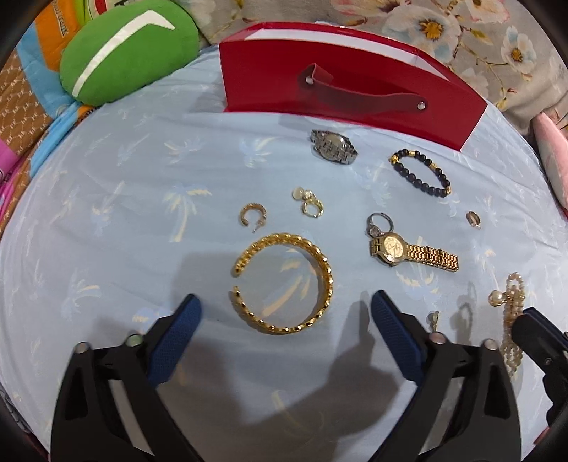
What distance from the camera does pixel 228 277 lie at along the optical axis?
4.97 inches

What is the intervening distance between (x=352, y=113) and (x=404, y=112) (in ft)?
0.21

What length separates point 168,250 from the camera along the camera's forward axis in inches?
5.28

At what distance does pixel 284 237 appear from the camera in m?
0.14

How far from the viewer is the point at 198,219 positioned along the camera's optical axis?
5.80 inches

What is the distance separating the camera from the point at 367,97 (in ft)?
0.54

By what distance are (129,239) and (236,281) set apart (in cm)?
9.3

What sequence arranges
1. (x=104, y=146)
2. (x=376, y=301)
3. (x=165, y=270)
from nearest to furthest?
(x=376, y=301) < (x=165, y=270) < (x=104, y=146)

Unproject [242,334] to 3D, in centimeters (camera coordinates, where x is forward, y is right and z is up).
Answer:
(10.9, -2.2, -5.7)

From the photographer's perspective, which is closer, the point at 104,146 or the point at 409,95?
the point at 409,95

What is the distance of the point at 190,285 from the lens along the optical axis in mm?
122

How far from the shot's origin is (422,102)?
17.8cm

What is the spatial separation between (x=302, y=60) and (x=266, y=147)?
101mm

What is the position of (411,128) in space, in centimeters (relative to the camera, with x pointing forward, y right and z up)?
(21.3, 15.5, 12.5)

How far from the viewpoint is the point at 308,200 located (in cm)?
15.7

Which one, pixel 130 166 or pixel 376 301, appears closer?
pixel 376 301

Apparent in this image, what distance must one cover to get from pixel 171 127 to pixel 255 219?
180mm
